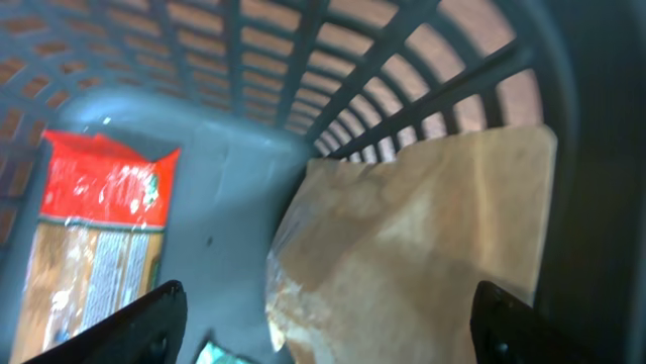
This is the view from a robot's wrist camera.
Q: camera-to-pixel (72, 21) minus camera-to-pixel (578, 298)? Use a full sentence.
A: Depth-wise, pixel (72, 21) exceeds pixel (578, 298) by 0.103 metres.
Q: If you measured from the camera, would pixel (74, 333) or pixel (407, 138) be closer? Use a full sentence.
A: In this photo, of pixel (74, 333) and pixel (407, 138), the one closer to the camera is pixel (407, 138).
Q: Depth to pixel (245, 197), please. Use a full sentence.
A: Looking through the camera, pixel (245, 197) is about 0.293 metres away.
